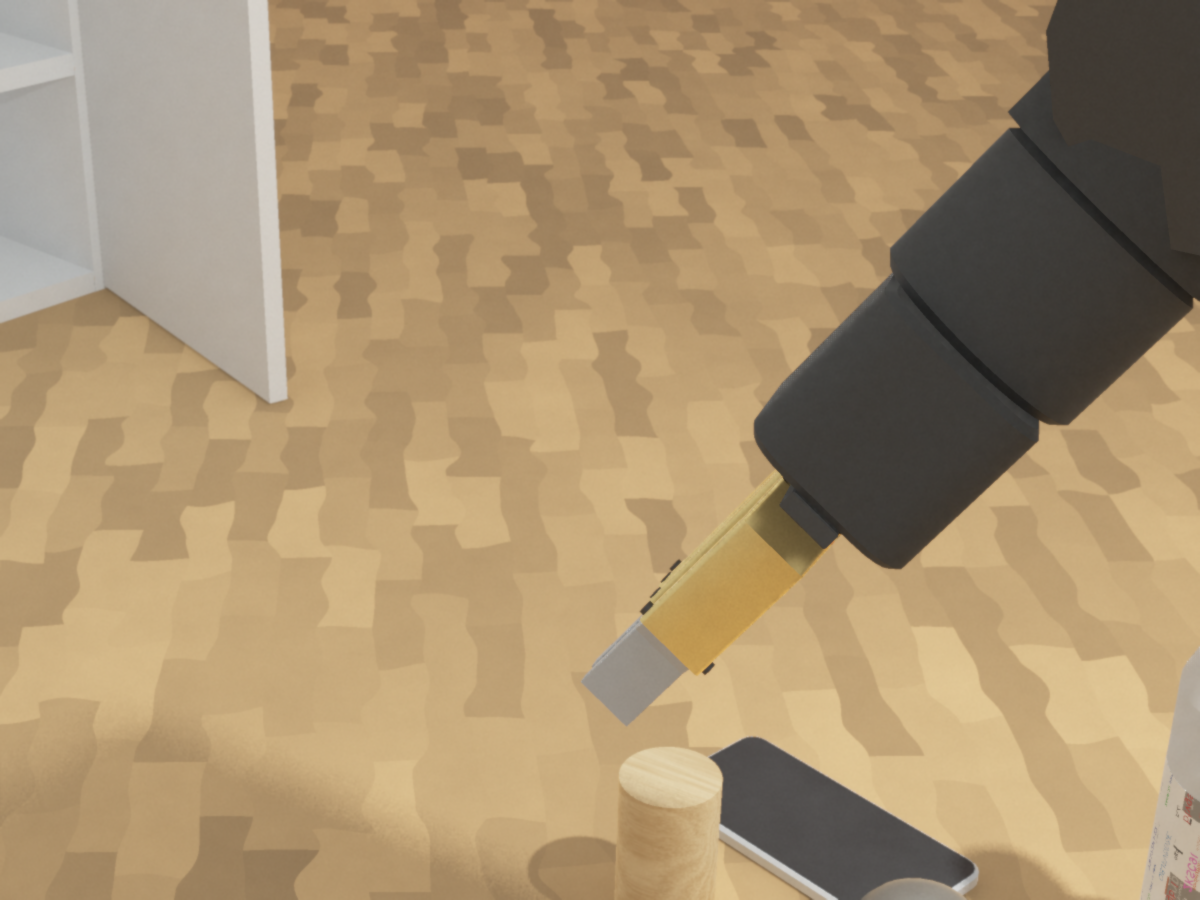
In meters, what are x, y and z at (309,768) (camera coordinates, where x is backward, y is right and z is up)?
(-1.008, -0.150, -0.164)

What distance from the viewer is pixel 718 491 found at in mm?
1299

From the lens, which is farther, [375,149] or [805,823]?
[375,149]

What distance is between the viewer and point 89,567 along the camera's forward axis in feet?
3.90

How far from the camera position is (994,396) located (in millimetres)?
520

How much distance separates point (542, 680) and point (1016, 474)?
414 mm

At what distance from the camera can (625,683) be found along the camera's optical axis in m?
0.59

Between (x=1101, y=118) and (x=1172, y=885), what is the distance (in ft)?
1.25

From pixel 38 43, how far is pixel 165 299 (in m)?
0.23

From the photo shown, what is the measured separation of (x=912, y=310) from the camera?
0.53m

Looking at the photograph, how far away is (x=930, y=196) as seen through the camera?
1858mm

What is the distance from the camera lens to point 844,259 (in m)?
1.70

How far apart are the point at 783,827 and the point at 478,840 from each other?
150 millimetres

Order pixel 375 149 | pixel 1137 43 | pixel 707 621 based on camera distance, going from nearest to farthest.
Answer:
pixel 1137 43, pixel 707 621, pixel 375 149

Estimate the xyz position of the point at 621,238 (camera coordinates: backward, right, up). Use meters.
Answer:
(-1.733, 0.019, 0.187)

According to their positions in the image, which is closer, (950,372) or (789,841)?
(950,372)

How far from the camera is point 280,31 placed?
2.36 meters
